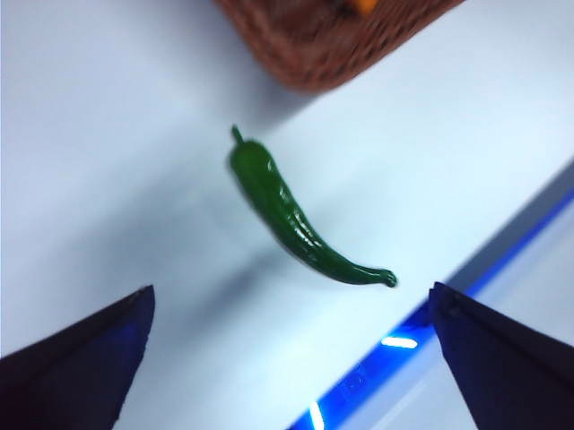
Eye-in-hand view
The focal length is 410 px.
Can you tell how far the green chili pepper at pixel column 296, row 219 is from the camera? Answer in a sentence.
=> The green chili pepper at pixel column 296, row 219 appears at a camera distance of 0.296 metres.
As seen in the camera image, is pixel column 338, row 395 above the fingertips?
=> No.
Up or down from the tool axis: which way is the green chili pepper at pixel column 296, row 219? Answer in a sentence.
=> For pointing at the green chili pepper at pixel column 296, row 219, the required vertical shift in the gripper frame is down.
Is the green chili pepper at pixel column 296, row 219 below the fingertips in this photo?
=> No.
